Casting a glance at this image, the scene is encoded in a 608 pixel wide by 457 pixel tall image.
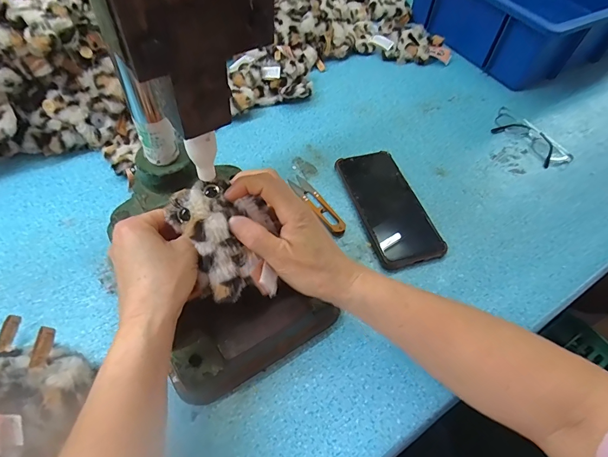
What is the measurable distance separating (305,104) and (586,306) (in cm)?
95.7

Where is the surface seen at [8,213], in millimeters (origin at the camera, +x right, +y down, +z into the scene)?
(-328, -17, 407)

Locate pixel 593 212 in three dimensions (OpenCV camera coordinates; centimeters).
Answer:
(37.0, -2.0, 46.8)

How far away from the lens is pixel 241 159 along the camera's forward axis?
48.5cm

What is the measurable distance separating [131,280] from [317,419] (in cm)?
18.9

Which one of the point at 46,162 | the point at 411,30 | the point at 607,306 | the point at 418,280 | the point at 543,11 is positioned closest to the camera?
the point at 418,280

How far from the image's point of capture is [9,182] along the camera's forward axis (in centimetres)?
43.3

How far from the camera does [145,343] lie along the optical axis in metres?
0.229

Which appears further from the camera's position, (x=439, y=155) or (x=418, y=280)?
(x=439, y=155)

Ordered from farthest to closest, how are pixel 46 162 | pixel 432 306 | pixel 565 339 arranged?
1. pixel 565 339
2. pixel 46 162
3. pixel 432 306

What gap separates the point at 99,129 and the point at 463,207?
462 mm

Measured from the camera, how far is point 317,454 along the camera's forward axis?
29.4 centimetres

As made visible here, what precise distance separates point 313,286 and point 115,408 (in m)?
0.150

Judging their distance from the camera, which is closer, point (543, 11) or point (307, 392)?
point (307, 392)

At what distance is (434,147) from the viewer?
523 millimetres

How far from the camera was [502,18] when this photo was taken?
1.837 ft

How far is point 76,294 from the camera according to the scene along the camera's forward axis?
36.0cm

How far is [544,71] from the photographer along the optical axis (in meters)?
0.589

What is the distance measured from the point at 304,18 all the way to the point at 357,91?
0.472 feet

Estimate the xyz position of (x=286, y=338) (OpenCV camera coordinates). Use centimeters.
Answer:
(-1.6, 9.9, 32.7)

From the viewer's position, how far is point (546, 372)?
0.256 meters

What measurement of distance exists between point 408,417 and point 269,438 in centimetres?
11.9

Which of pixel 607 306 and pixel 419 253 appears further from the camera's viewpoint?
pixel 607 306
